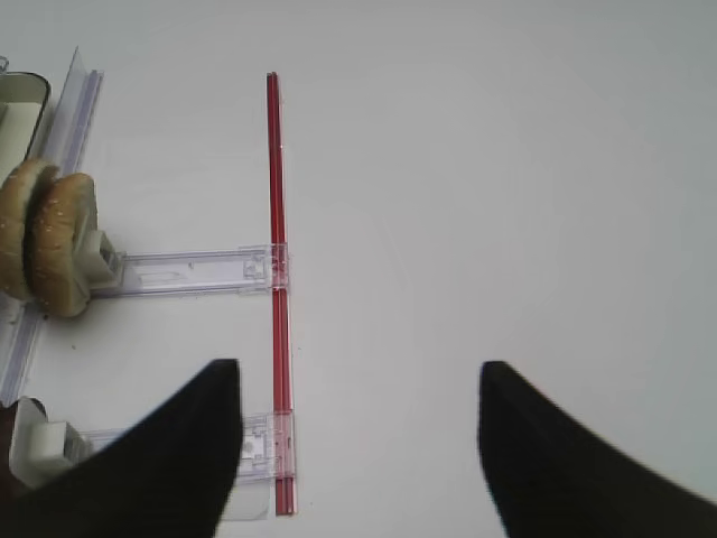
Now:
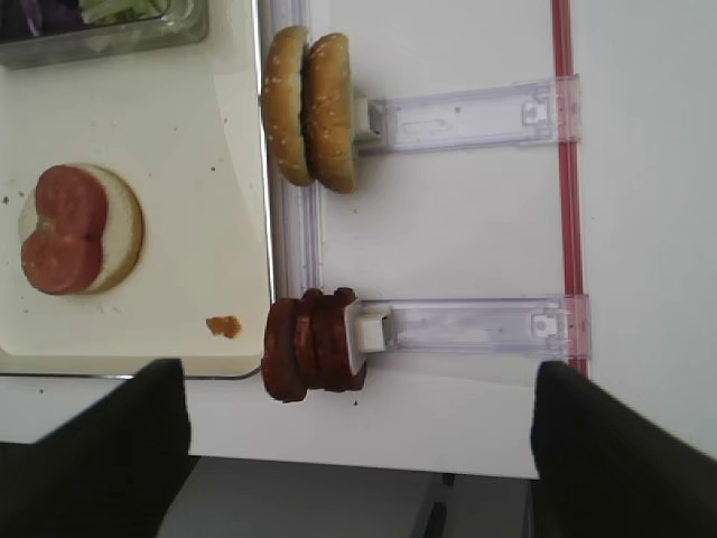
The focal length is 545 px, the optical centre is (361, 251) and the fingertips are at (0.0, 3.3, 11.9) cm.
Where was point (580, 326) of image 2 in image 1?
[286, 443]
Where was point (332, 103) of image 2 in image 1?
[61, 206]
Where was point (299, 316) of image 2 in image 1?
out of view
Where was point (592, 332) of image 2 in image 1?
[296, 448]
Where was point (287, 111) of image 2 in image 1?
[14, 199]
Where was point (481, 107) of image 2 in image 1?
[210, 263]
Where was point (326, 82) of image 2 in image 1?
[61, 192]
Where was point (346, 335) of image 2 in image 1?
[12, 438]
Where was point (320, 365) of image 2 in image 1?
out of view
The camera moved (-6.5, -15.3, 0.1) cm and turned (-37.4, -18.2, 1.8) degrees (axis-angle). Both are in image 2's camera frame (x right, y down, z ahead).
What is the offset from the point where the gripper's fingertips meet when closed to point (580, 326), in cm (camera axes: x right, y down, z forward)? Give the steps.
In image 1: (286, 443)
Lens distortion: small
Corrected for the turn = (286, 443) rotated by (37.4, 18.2, -1.8) degrees = (467, 70)
Disparity in y = 70 − 326 = -256 px
Pixels from centre = 70 − 251 = -181 px
Depth = (focal length × move down − pixels from centre × move ahead) ÷ disparity = (545 × (-15.3) − (-181) × 0.1) ÷ (-256) = (-8338.5 − (-18.1)) ÷ (-256) = -8320.4 ÷ (-256) = 32.5 cm
Right of the camera = (x − centre x) × depth ÷ focal length = (580 − 361) × 32.5 ÷ 545 = 13.1 cm
Down from the camera = (y − centre y) × depth ÷ focal length = (326 − 251) × 32.5 ÷ 545 = 4.5 cm
From the fingertips = (right, down, depth) − fingertips = (13.1, 4.5, 32.5) − (0.0, 3.3, 11.9) = (13.1, 1.2, 20.6) cm
Would the fingertips close on that exact spot? no
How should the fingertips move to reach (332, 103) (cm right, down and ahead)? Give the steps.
In image 1: (61, 206)
Lens distortion: small
Corrected for the turn = (61, 206) rotated by (37.4, 18.2, -1.8) degrees = (201, -194)
Disparity in y = -194 − 103 = -297 px
Pixels from centre = -194 − 251 = -445 px
Depth = (focal length × move down − pixels from centre × move ahead) ÷ disparity = (545 × (-15.3) − (-445) × 0.1) ÷ (-297) = (-8338.5 − (-44.5)) ÷ (-297) = -8294 ÷ (-297) = 27.9 cm
Right of the camera = (x − centre x) × depth ÷ focal length = (332 − 361) × 27.9 ÷ 545 = -1.5 cm
Down from the camera = (y − centre y) × depth ÷ focal length = (103 − 251) × 27.9 ÷ 545 = -7.6 cm
From the fingertips = (right, down, depth) − fingertips = (-1.5, -7.6, 27.9) − (0.0, 3.3, 11.9) = (-1.5, -10.9, 16.0) cm
Would the fingertips close on that exact spot? no
